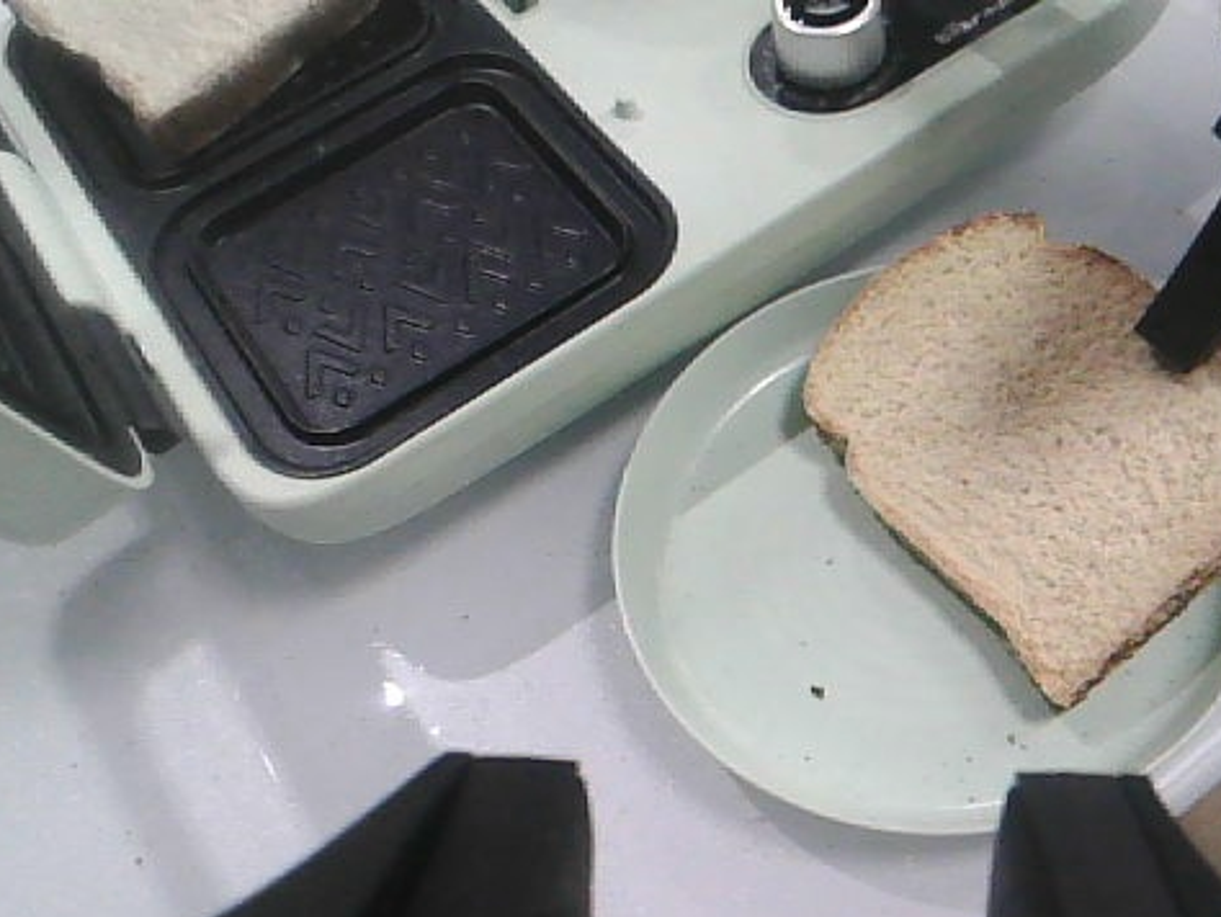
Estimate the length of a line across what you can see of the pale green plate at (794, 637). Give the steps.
Real size ≈ 17.6 cm
Opposite edges: (650, 423), (1156, 760)
Size in pixels = √((1156 - 650)² + (760 - 423)²) = 608 px
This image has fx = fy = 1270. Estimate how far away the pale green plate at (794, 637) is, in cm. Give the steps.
Distance from the camera = focal length · real size / size in pixels = 1270 · 17.6 / 608 = 36.8 cm
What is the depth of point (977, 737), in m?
0.351
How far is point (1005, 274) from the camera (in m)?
0.390
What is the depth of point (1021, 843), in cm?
10.6
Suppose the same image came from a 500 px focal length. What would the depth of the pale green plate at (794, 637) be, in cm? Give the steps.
Distance from the camera = focal length · real size / size in pixels = 500 · 17.6 / 608 = 14.5 cm
